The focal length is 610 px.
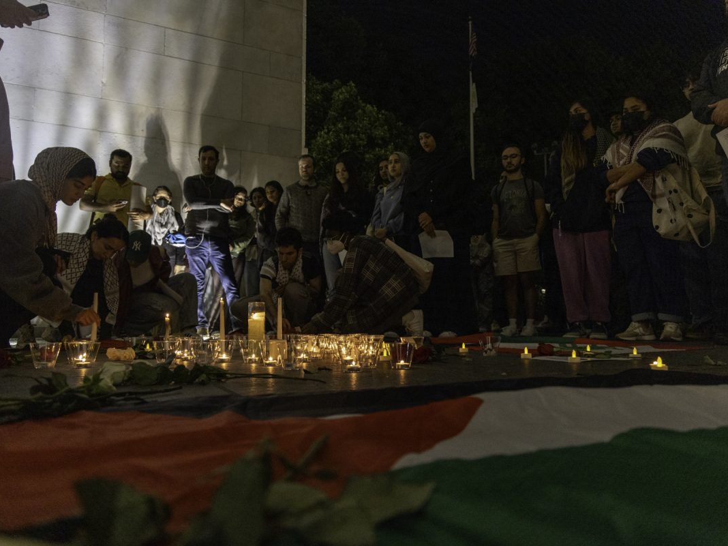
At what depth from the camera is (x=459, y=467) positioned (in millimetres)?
1135

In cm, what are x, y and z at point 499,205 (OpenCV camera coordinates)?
(147, -73, 664)

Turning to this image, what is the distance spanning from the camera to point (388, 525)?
93cm

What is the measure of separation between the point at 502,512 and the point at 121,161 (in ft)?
22.5

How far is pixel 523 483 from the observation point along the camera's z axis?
110 cm

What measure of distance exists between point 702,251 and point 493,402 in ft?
14.1

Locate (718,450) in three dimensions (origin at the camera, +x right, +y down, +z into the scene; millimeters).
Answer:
(780, 390, 1358)

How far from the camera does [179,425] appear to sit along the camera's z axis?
151cm

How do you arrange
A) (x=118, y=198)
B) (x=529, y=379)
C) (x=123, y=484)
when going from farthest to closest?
(x=118, y=198) → (x=529, y=379) → (x=123, y=484)

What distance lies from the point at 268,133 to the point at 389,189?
3465 mm

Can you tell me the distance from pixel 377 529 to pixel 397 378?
1692 millimetres

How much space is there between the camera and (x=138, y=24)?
8305 millimetres

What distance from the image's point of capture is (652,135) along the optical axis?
4.96 m

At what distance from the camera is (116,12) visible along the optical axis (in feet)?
26.6

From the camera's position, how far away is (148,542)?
2.69 ft

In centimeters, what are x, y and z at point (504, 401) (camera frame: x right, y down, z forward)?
(38, 35, 167)

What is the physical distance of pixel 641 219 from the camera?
506 cm

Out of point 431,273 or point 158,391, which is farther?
point 431,273

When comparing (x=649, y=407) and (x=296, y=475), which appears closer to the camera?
(x=296, y=475)

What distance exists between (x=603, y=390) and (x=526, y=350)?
1.60 meters

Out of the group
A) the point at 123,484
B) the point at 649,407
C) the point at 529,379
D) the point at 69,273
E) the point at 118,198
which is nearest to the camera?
the point at 123,484

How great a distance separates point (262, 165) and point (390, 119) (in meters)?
14.4

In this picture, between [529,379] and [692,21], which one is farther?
[692,21]
